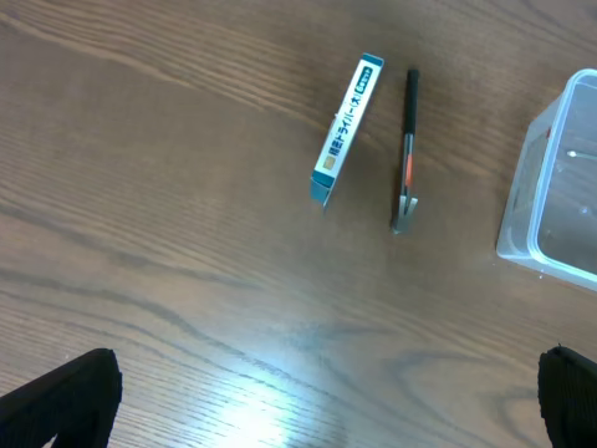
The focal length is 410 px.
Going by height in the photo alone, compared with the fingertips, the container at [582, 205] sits higher.
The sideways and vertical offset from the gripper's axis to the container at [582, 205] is 26.8cm to the right and 10.5cm down.
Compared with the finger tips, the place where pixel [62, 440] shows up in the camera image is lower.
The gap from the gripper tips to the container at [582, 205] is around 44.5cm.
